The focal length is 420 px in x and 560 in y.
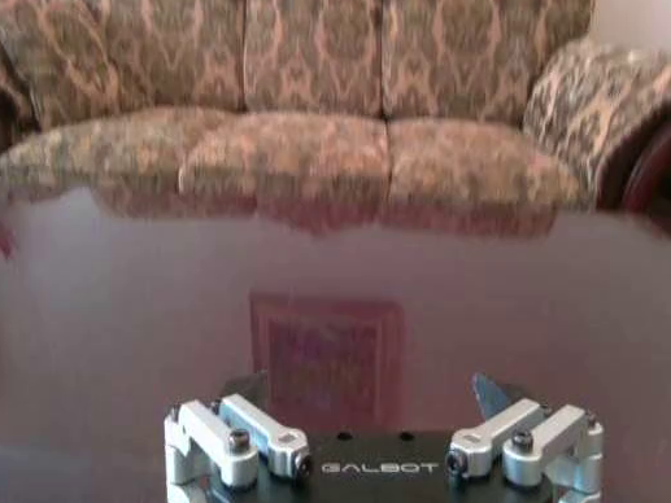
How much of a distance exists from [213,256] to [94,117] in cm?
108.7

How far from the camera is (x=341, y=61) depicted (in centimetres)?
161.3

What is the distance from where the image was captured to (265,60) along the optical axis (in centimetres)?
163.8

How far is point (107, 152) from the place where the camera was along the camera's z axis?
3.892 feet

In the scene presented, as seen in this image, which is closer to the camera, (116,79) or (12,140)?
(12,140)

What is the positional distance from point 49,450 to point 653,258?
745 mm

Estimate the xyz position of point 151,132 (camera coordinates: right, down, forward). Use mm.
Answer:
(-556, -269, 1279)

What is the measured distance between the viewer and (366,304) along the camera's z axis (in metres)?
0.496

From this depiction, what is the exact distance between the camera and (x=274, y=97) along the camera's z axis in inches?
64.88

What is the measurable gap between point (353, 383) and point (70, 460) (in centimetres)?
22.8

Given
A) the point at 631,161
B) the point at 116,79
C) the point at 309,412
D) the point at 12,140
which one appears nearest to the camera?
the point at 309,412

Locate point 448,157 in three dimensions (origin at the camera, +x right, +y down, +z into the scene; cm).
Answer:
(31.0, -19.4, 114.9)

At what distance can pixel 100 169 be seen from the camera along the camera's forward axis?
3.824 ft

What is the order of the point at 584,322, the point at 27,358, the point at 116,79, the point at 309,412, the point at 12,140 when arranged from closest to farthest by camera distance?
1. the point at 309,412
2. the point at 27,358
3. the point at 584,322
4. the point at 12,140
5. the point at 116,79

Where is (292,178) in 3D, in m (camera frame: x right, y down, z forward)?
(-0.111, -0.144, 1.104)

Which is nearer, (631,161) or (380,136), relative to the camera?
(631,161)

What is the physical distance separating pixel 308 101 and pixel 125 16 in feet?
2.473

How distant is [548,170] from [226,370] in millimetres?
1011

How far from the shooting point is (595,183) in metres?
1.063

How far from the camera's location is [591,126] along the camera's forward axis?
1.127m

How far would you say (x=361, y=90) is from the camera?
161.9 cm

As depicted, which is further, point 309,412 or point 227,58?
point 227,58

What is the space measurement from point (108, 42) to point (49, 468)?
1.602m
